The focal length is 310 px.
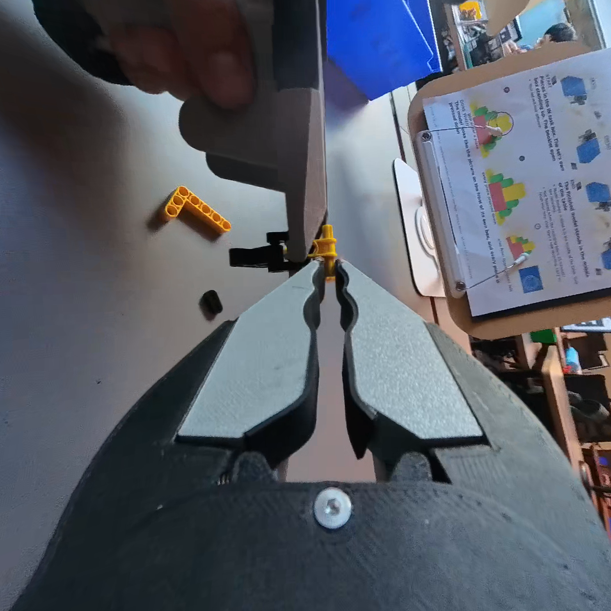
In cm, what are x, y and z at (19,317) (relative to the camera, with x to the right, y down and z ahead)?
(-11.5, 0.4, 13.9)

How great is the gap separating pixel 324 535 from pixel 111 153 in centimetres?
20.1

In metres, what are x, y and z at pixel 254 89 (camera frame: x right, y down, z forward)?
(-0.019, -0.085, 0.122)

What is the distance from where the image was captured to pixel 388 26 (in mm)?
321

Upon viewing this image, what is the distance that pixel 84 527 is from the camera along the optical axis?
56 mm

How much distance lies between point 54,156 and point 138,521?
0.172 metres

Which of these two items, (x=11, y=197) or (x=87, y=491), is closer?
(x=87, y=491)

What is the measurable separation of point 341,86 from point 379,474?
442mm

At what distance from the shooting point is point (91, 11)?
136 millimetres

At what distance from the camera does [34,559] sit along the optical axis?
132mm

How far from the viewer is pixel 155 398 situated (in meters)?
0.076

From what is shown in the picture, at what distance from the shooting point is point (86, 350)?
0.154 m

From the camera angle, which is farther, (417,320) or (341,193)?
(341,193)

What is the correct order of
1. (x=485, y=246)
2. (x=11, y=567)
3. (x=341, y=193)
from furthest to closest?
(x=485, y=246), (x=341, y=193), (x=11, y=567)

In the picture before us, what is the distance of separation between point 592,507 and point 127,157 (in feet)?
0.748

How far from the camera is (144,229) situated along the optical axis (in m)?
0.181

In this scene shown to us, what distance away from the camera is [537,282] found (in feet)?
1.203

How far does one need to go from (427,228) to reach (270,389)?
513 millimetres

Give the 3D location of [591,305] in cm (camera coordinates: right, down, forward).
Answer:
(35.4, -0.1, 35.7)

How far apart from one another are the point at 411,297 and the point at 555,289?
0.572ft

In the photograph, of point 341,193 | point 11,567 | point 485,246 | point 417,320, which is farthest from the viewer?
point 485,246

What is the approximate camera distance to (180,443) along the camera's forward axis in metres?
0.067

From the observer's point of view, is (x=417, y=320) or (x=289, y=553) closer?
(x=289, y=553)
